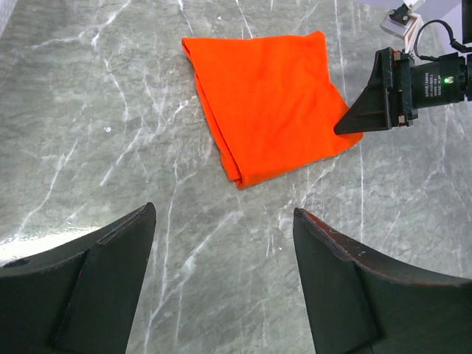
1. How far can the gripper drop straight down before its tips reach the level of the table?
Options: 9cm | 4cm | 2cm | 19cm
19cm
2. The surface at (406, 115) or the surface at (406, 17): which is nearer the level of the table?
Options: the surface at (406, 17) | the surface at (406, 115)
the surface at (406, 115)
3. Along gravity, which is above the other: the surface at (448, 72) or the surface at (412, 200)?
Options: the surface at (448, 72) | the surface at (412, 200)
the surface at (448, 72)
